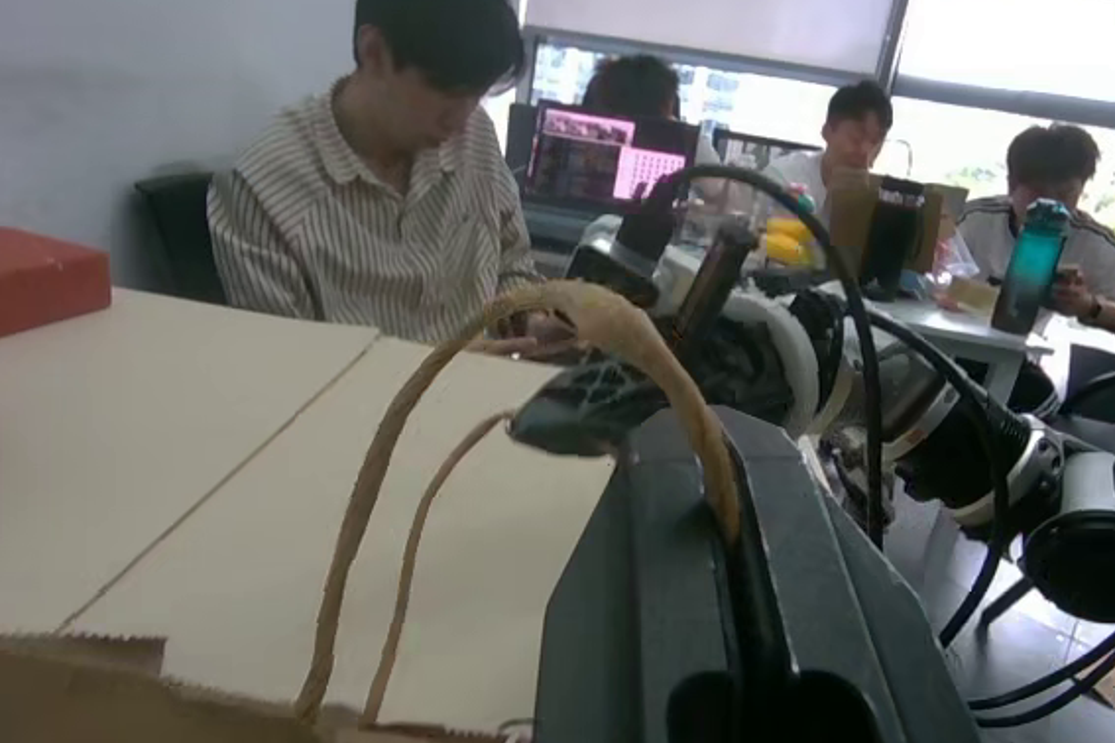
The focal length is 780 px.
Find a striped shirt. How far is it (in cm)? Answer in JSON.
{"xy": [315, 238], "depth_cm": 97.9}
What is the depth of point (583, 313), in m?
0.084
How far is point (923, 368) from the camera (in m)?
0.363
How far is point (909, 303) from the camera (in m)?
1.463
